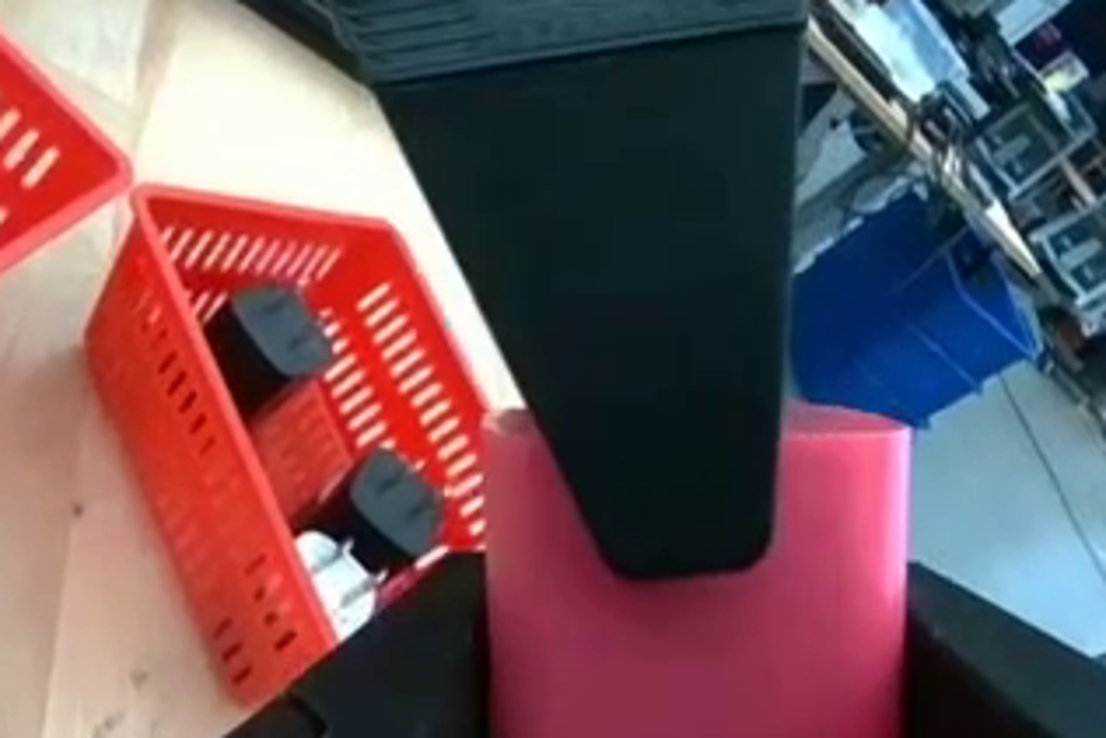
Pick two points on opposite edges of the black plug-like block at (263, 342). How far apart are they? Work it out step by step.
Physical size: about 3.3 cm
Opposite edges: (232, 295), (292, 386)
Size in the image = sqrt((292 - 232)^2 + (386 - 295)^2) = 109 px
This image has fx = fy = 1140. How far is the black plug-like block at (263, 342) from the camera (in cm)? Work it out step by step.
Distance = focal length * physical size / size in the image = 1140 * 3.3 / 109 = 34.5 cm
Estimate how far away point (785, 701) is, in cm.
8.1
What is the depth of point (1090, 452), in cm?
518.3
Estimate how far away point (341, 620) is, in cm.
30.7
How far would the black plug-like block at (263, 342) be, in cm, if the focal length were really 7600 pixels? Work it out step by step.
Distance = focal length * physical size / size in the image = 7600 * 3.3 / 109 = 230.1 cm
